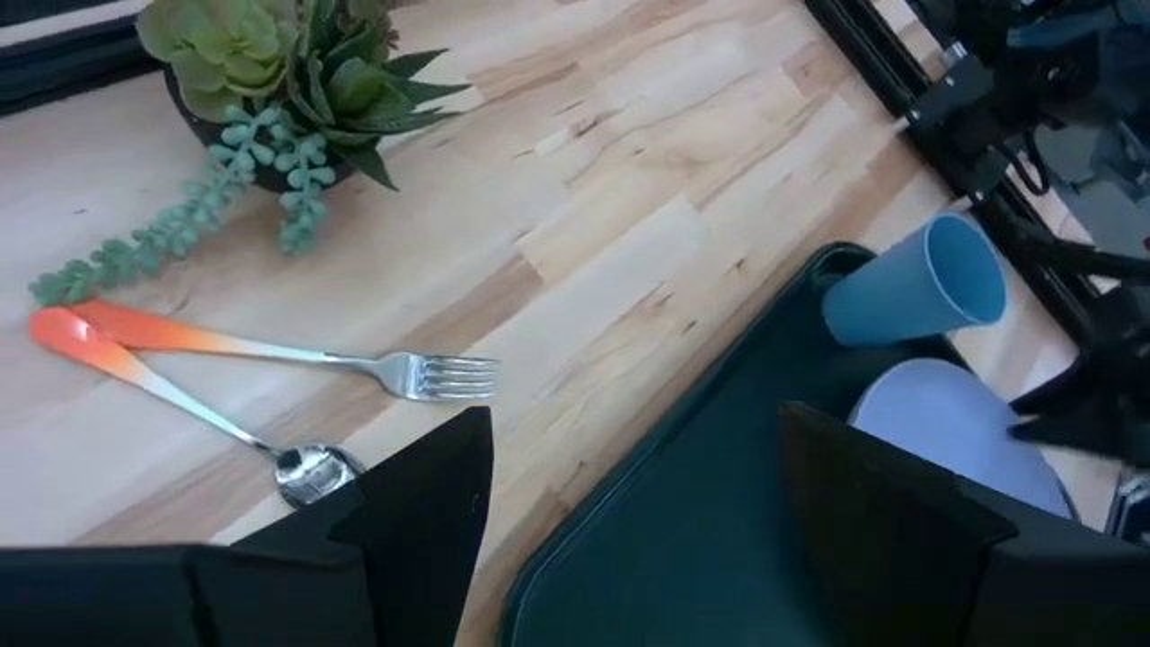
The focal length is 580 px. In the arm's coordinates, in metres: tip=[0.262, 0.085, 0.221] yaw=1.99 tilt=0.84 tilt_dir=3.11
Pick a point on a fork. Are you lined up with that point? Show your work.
Fork: at (424, 378)
Spot straight below the gripper: (410, 518)
Error right in the picture ≈ 0.000 m
Error up in the picture ≈ 0.076 m
Picture right, in the arm's axes = (cos(yaw), sin(yaw)) = (cos(1.99), sin(1.99)) = (-0.407, 0.913)
Picture up, in the arm's axes = (-sin(yaw), cos(yaw)) = (-0.913, -0.407)
Move = error right × picture right + error up × picture up = 0.000 × (-0.407, 0.913) + 0.076 × (-0.913, -0.407) = (-0.069, -0.031) m
New position = tip + move = (0.262, 0.085) + (-0.069, -0.031) = (0.193, 0.054) m
Distance to move = √((-0.069)² + (-0.031)²) = 0.076 m
Lined up (within 0.02 m)? 0.076 ≥ 0.02, so no
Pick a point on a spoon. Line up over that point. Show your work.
Spoon: at (317, 468)
Spot straight below the gripper: (410, 518)
Error right in the picture ≈ -0.049 m
Error up in the picture ≈ 0.023 m
Picture right, in the arm's axes = (cos(yaw), sin(yaw)) = (cos(1.99), sin(1.99)) = (-0.407, 0.913)
Picture up, in the arm's axes = (-sin(yaw), cos(yaw)) = (-0.913, -0.407)
Move = error right × picture right + error up × picture up = -0.049 × (-0.407, 0.913) + 0.023 × (-0.913, -0.407) = (-0.001, -0.054) m
New position = tip + move = (0.262, 0.085) + (-0.001, -0.054) = (0.261, 0.031) m
Distance to move = √((-0.001)² + (-0.054)²) = 0.054 m
Lined up to begin with (within 0.02 m)? 0.054 ≥ 0.02, so no
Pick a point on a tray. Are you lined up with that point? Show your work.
Tray: at (669, 568)
Spot straight below the gripper: (410, 518)
Error right in the picture ≈ 0.156 m
Error up in the picture ≈ -0.025 m
Picture right, in the arm's axes = (cos(yaw), sin(yaw)) = (cos(1.99), sin(1.99)) = (-0.407, 0.913)
Picture up, in the arm's axes = (-sin(yaw), cos(yaw)) = (-0.913, -0.407)
Move = error right × picture right + error up × picture up = 0.156 × (-0.407, 0.913) + (-0.025) × (-0.913, -0.407) = (-0.041, 0.153) m
New position = tip + move = (0.262, 0.085) + (-0.041, 0.153) = (0.221, 0.238) m
Distance to move = √((-0.041)² + 0.153²) = 0.158 m
Lined up (within 0.02 m)? 0.158 ≥ 0.02, so no
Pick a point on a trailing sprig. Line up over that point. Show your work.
Trailing sprig: at (162, 243)
Spot straight below the gripper: (410, 518)
Error right in the picture ≈ -0.137 m
Error up in the picture ≈ 0.126 m
Picture right, in the arm's axes = (cos(yaw), sin(yaw)) = (cos(1.99), sin(1.99)) = (-0.407, 0.913)
Picture up, in the arm's axes = (-sin(yaw), cos(yaw)) = (-0.913, -0.407)
Move = error right × picture right + error up × picture up = -0.137 × (-0.407, 0.913) + 0.126 × (-0.913, -0.407) = (-0.059, -0.176) m
New position = tip + move = (0.262, 0.085) + (-0.059, -0.176) = (0.203, -0.091) m
Distance to move = √((-0.059)² + (-0.176)²) = 0.186 m
Lined up to begin with (within 0.02 m)? 0.186 ≥ 0.02, so no
